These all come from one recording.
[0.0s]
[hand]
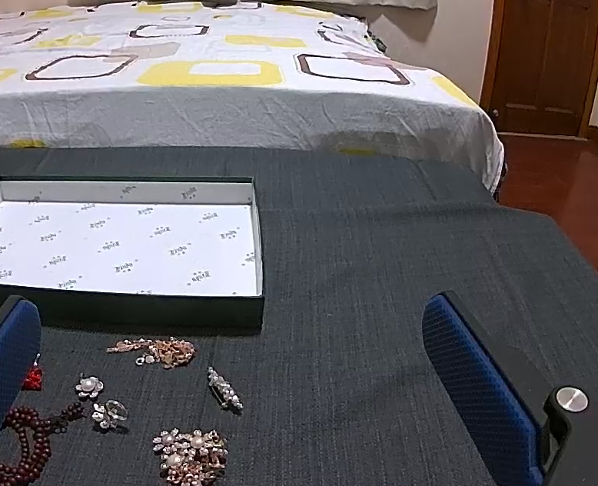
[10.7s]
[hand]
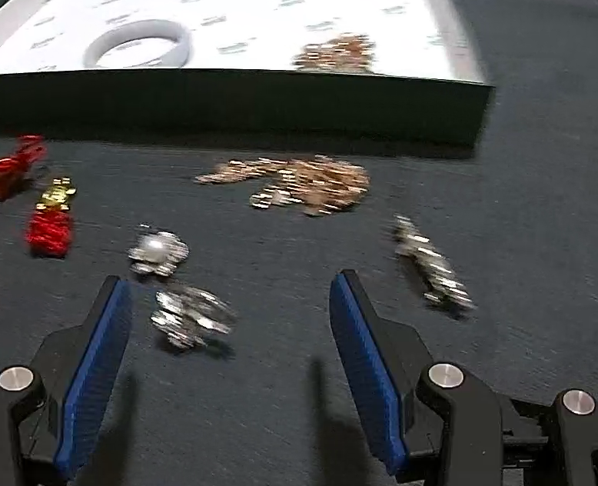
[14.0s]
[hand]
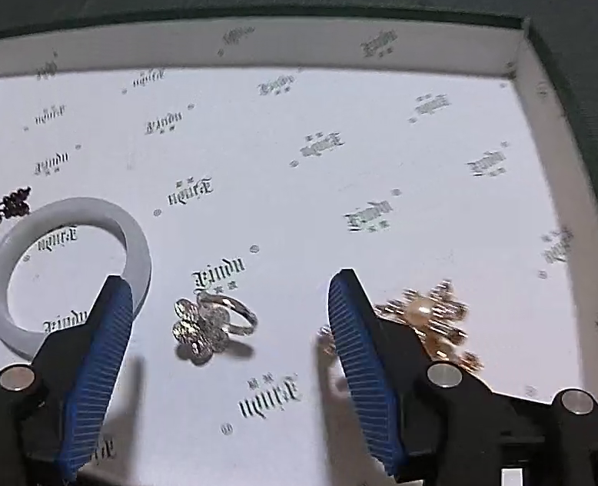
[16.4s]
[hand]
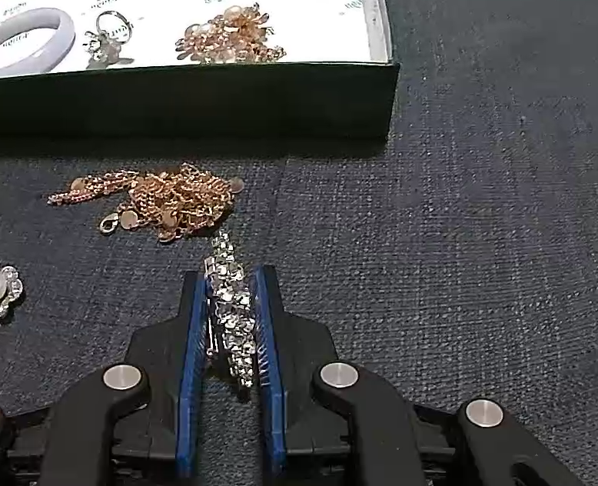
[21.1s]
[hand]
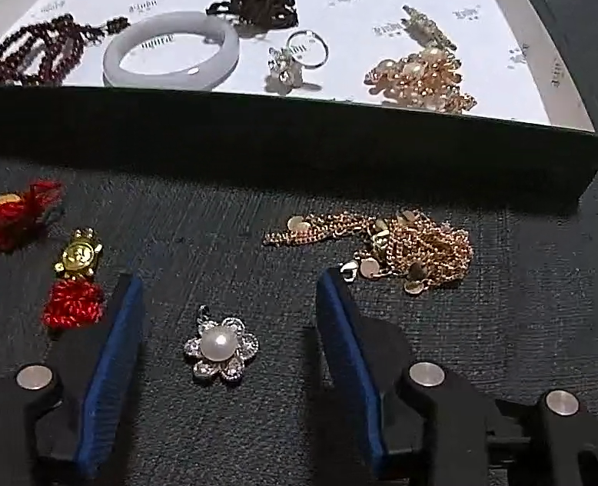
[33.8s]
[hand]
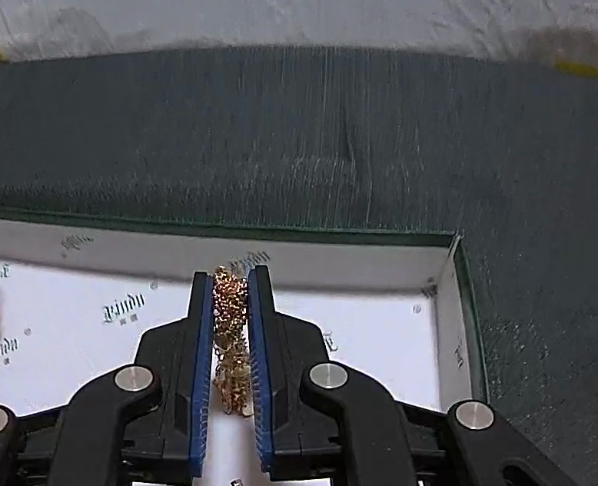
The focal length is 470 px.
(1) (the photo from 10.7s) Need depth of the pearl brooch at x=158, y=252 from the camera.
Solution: That's 16.6 cm.
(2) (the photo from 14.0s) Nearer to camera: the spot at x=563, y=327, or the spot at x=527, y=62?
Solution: The closer one is the spot at x=563, y=327.
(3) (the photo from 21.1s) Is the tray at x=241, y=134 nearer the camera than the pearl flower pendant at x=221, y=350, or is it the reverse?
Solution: The pearl flower pendant sits closer.
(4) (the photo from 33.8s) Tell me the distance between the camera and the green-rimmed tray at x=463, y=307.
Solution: Maybe 15.1 cm.
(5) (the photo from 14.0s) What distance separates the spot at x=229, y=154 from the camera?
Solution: I'd estimate 19.7 cm.
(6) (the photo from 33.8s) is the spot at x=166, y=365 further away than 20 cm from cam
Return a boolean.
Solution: False
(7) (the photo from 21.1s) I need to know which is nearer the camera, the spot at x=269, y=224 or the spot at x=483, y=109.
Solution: The spot at x=269, y=224 is nearer.
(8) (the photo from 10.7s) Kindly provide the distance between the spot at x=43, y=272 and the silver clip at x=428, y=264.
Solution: ~14.3 cm
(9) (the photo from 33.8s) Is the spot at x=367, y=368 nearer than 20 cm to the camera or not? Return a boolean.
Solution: True
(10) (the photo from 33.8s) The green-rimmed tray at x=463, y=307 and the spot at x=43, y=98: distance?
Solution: 31.8 cm
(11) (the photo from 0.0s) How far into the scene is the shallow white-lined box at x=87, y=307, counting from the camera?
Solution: Depth: 35.8 cm.
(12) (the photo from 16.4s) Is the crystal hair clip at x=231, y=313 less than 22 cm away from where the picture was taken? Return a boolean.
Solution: True
